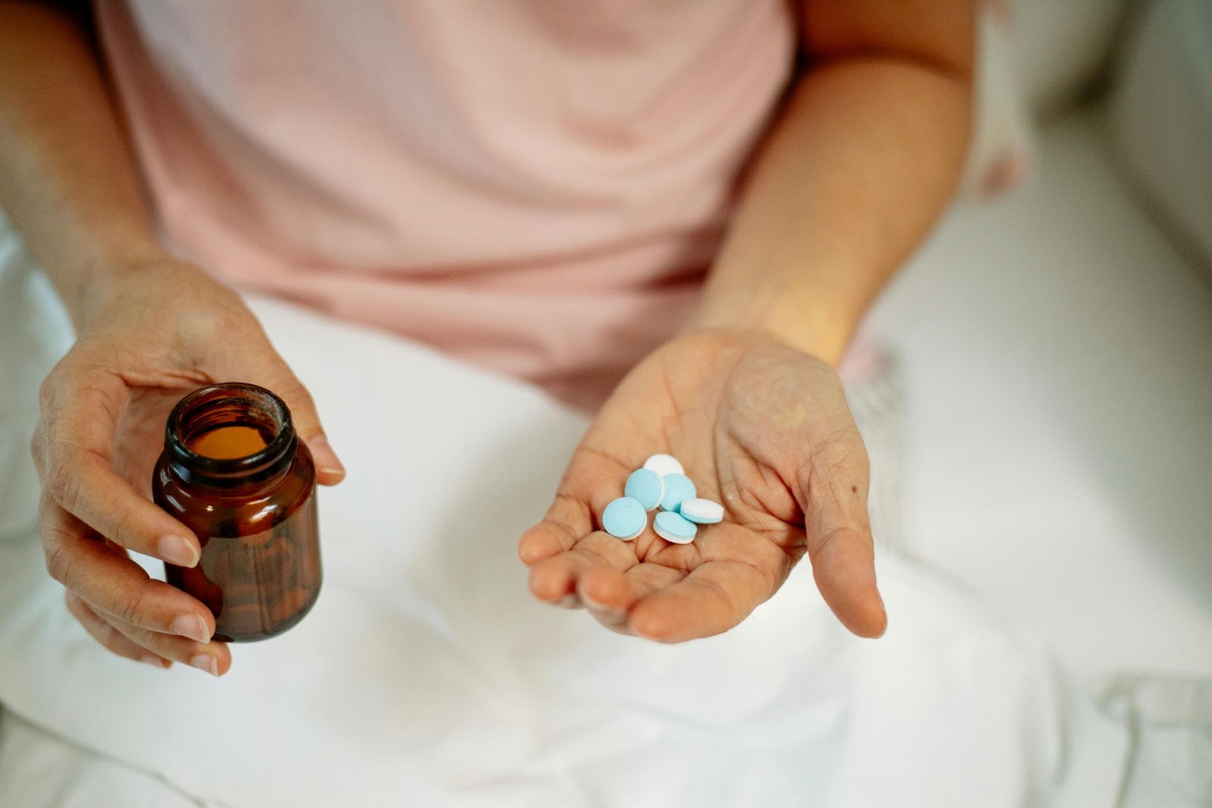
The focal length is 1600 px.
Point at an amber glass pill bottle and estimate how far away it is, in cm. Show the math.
Pixel: (242, 510)
Endpoints: (217, 386), (268, 636)
Span in the image = √((268 - 217)² + (636 - 386)²) = 255 px
True span ≈ 7.4 cm
Depth = focal length × true span / span in the image = 1600 × 7.4 / 255 = 46.4 cm
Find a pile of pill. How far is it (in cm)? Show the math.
Pixel: (663, 496)
Endpoints: (606, 506), (721, 505)
Span in the image = √((721 - 606)² + (506 - 505)²) = 115 px
True span ≈ 3.5 cm
Depth = focal length × true span / span in the image = 1600 × 3.5 / 115 = 48.7 cm
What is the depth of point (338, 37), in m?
0.568
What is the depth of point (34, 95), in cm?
58.5
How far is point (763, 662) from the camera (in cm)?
52.2
